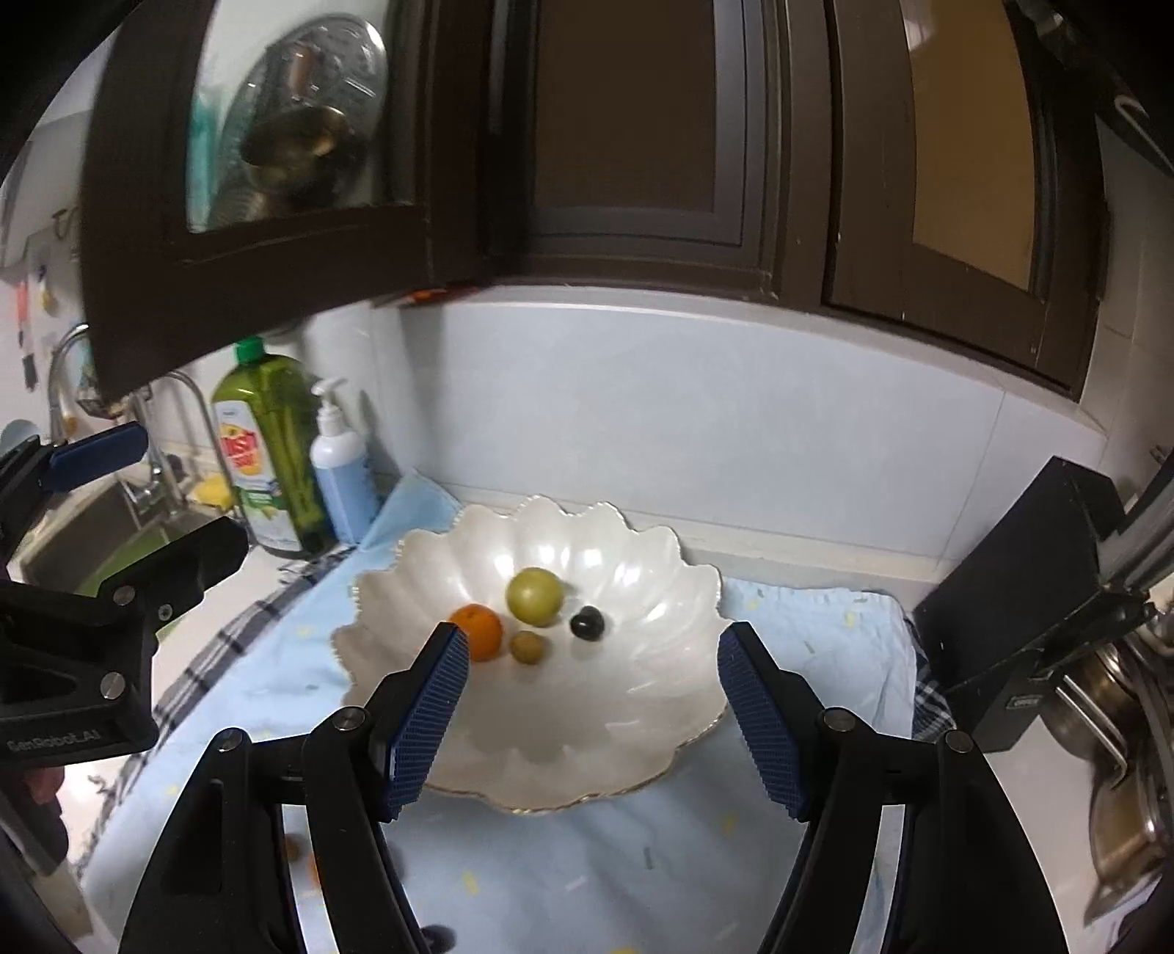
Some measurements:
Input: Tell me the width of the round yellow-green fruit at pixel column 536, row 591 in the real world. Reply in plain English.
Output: Around 46 mm, I'd say.
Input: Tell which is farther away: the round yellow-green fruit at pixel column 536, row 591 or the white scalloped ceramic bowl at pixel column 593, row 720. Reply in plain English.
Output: The round yellow-green fruit is deeper.
